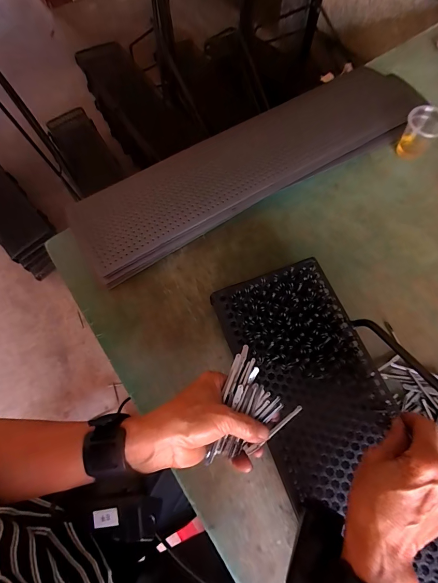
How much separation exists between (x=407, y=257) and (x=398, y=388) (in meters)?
0.203

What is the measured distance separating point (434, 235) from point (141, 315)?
1.543 feet

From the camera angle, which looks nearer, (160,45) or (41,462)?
(41,462)

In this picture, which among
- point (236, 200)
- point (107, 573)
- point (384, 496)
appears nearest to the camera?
point (384, 496)

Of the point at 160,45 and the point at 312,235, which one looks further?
the point at 160,45

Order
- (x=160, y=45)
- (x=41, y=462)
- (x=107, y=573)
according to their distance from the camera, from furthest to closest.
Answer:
(x=160, y=45) > (x=107, y=573) > (x=41, y=462)

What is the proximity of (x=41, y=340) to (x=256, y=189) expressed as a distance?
893 millimetres

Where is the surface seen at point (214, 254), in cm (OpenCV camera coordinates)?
(-0.8, -5.7, 47.9)

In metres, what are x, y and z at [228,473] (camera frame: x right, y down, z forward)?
(0.011, 0.216, 0.367)

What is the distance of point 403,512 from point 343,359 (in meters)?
0.138

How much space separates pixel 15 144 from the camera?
1368 mm

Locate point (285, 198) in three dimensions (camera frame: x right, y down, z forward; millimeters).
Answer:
(110, -153, 509)

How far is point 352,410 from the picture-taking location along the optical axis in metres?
0.330

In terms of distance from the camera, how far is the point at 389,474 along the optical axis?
9.54 inches

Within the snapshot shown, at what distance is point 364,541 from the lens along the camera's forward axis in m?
0.232

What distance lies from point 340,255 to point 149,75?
0.903 meters

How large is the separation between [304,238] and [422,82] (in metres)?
0.449

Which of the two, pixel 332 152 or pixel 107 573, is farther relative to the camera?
pixel 332 152

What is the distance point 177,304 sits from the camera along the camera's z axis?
1.471 feet

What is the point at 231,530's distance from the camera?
34.9cm

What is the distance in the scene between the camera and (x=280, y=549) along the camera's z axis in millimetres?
341

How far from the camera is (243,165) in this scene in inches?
19.53

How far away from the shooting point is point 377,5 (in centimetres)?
90.9
